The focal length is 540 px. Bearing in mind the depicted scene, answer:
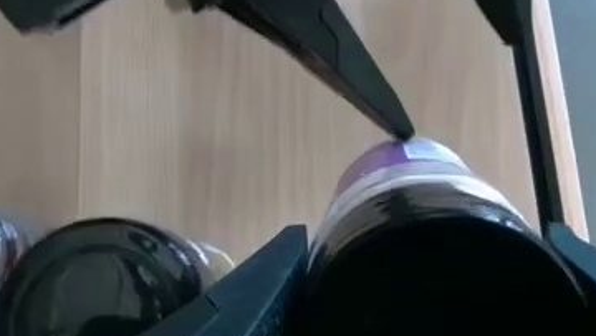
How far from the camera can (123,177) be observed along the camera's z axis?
0.767 ft

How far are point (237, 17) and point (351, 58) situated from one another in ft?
0.139

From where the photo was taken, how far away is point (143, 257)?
12.4 cm

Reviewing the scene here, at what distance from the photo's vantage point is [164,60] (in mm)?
245

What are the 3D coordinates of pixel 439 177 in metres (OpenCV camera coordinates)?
(0.026, 0.002, 0.096)

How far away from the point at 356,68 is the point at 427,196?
0.068 metres

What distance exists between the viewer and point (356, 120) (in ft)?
0.783

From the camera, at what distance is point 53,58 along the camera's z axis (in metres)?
0.290

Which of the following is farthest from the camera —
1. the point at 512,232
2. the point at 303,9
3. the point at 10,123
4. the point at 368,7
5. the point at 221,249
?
the point at 10,123

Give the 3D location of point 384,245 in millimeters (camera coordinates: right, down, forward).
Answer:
(13, 11, 77)

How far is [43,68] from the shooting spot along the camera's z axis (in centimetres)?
28.9

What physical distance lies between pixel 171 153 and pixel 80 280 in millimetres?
117

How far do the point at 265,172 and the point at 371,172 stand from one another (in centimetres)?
12.5

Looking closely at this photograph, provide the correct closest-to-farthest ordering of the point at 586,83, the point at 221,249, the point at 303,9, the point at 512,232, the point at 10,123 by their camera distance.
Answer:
the point at 512,232 < the point at 303,9 < the point at 221,249 < the point at 10,123 < the point at 586,83

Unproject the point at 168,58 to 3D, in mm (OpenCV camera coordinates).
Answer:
(-56, -48, 245)

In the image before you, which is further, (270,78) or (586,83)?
(586,83)

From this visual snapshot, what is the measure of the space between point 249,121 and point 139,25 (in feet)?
0.215

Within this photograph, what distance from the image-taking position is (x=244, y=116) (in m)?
0.239

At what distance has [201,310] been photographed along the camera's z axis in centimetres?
7.2

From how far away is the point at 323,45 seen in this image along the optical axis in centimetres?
14.0

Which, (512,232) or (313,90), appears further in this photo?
(313,90)

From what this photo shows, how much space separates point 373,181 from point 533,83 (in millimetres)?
205

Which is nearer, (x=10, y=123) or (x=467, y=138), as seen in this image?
(x=467, y=138)
